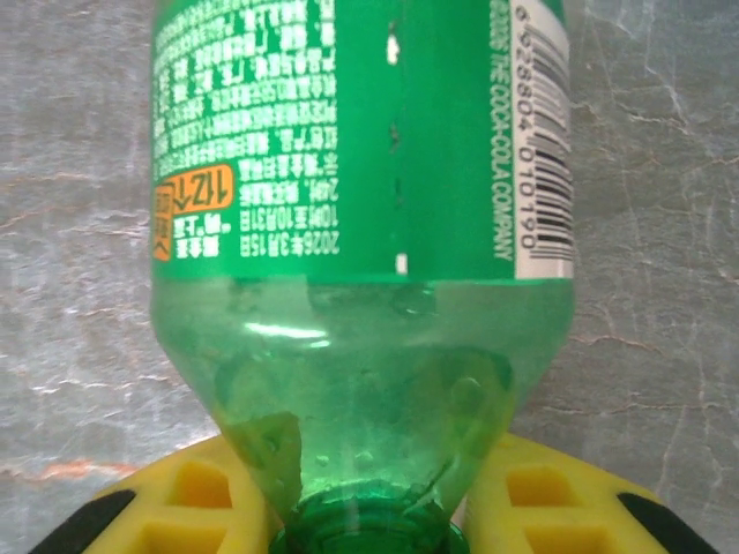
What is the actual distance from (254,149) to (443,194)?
0.084 feet

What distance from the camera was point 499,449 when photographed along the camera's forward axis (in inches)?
3.01

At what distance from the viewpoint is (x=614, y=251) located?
0.124 metres

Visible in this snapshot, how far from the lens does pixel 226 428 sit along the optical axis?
6.6 centimetres

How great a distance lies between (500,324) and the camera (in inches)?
2.51

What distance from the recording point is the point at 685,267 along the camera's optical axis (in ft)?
0.393

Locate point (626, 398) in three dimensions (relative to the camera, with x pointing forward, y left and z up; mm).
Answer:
(120, -68, -34)

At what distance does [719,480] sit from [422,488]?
100mm

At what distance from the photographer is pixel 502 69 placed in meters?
0.064

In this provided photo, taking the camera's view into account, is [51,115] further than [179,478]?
Yes

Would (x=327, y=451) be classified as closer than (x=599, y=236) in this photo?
Yes

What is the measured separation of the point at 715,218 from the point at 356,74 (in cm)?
11.2

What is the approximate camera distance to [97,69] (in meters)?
0.174

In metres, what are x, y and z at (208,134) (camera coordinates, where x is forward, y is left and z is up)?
(0.062, 0.023, 0.019)

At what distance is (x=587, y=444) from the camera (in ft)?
0.399

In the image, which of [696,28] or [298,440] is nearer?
[298,440]

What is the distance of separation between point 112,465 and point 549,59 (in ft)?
0.587

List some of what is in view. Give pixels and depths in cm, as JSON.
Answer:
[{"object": "green bottle", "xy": [370, 173], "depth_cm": 5.8}]
